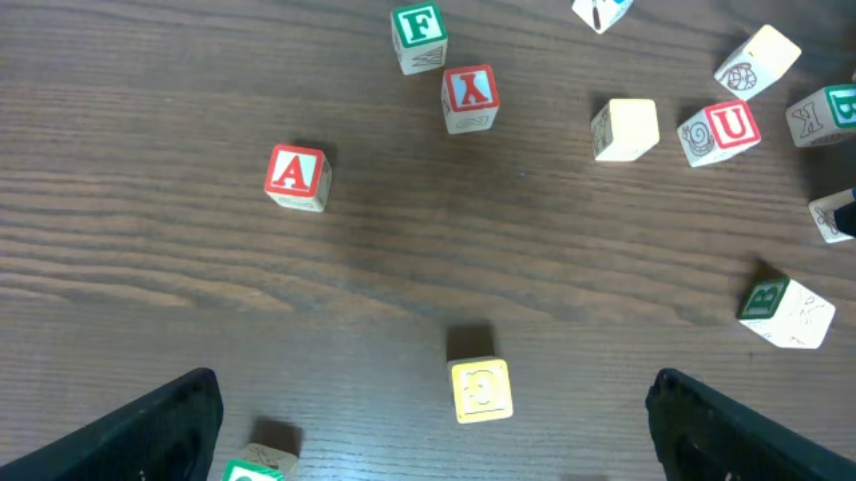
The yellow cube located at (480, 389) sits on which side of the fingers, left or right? right
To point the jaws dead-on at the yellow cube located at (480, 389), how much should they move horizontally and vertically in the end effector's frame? 1.1 in right / 4.0 in down
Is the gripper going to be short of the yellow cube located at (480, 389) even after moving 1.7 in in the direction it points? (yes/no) yes
